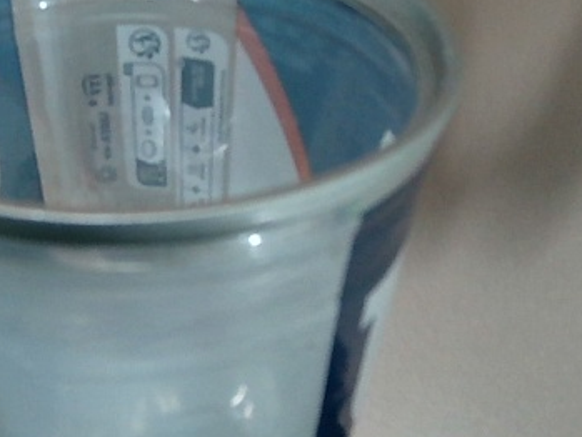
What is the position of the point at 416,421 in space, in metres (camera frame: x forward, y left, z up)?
(0.206, -0.037, -0.062)

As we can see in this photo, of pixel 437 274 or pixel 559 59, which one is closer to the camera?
pixel 559 59

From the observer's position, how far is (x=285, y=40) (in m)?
0.128

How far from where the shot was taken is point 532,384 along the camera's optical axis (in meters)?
0.191

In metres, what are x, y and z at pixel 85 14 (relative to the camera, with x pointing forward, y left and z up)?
(0.121, 0.040, 0.040)

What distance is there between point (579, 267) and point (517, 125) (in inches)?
1.73

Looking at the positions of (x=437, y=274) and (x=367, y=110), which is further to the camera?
(x=437, y=274)

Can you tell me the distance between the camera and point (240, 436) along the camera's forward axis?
0.084m

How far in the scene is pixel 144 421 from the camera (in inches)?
3.08

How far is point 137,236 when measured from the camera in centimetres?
6.7

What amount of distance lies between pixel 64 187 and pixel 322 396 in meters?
0.078

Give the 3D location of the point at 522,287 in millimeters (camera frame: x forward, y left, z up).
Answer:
(169, -56, -17)

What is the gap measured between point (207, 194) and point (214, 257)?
75mm

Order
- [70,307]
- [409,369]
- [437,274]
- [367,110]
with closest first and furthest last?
[70,307], [367,110], [437,274], [409,369]

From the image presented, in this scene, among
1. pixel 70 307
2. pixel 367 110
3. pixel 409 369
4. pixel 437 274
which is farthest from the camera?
pixel 409 369

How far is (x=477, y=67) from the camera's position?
0.443 feet

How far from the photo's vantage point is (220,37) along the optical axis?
0.128 m

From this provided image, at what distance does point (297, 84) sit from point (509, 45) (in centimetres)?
4.2

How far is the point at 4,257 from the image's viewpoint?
0.217ft

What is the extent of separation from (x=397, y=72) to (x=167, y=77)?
4.6cm

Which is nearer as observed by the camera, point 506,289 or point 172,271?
point 172,271

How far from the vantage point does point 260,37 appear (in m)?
0.128

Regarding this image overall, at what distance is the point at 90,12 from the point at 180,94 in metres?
0.024
